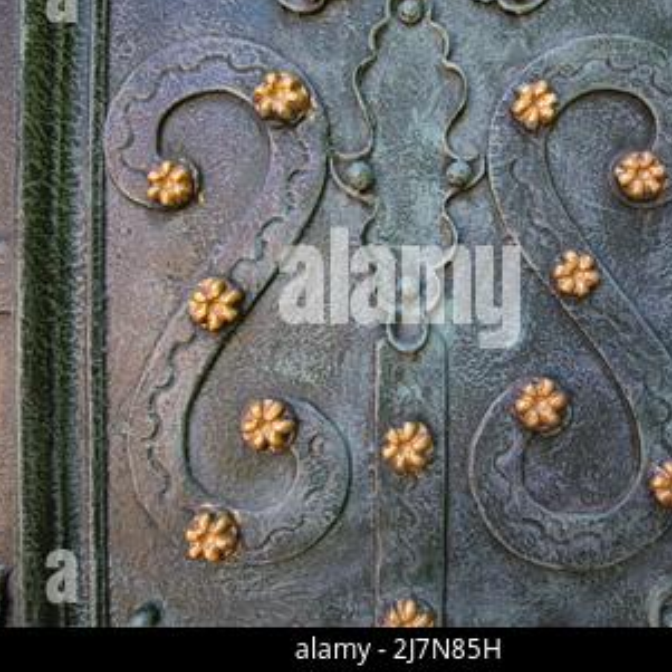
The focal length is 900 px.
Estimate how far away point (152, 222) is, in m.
0.59
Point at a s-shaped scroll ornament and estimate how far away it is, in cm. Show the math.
Pixel: (590, 313)
Edge pixels: (577, 568), (603, 36)
Size in pixels = sqrt((603 - 577)^2 + (568 - 36)^2) = 533 px
Actual size: about 35.0 cm
Distance from the camera = focal length * actual size / size in pixels = 900 * 35.0 / 533 = 59.1 cm
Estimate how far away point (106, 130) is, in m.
0.59
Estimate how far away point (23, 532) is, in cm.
57.6
